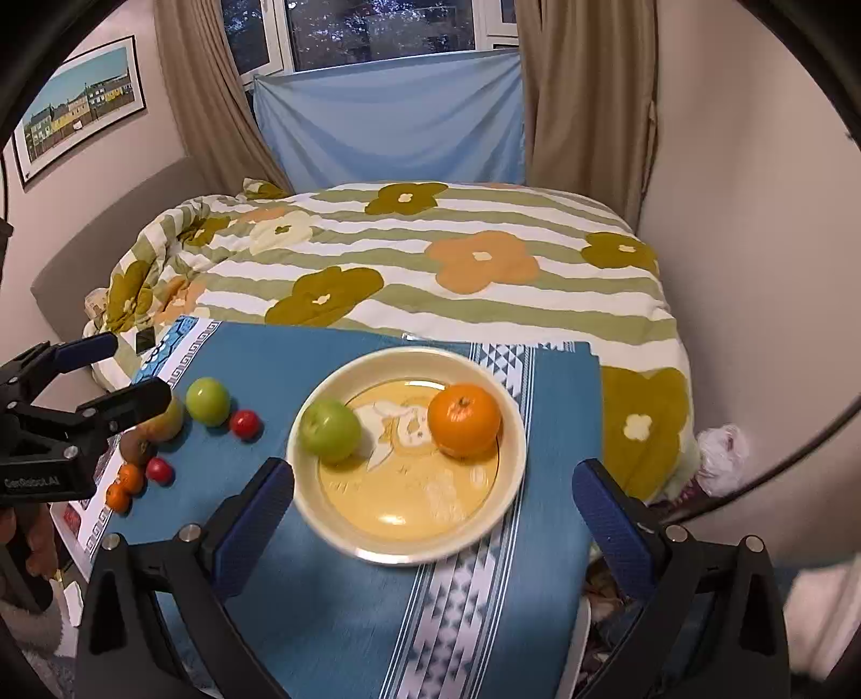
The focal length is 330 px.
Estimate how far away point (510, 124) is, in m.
1.095
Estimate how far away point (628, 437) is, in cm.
44.9
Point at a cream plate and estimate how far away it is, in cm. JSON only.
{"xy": [517, 430], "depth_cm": 25.6}
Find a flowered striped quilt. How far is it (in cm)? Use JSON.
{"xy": [431, 258], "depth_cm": 79.6}
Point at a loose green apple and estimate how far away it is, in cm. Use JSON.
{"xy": [207, 401], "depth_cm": 29.1}
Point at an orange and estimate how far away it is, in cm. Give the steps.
Location: (464, 413)
Opposite edges: (464, 383), (464, 460)
Span in pixels = 460 - 383 = 77 px
Real span ≈ 6.3 cm
Distance from the camera = focal length * real span / span in pixels = 330 * 6.3 / 77 = 27.0 cm
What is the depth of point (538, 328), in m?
0.622
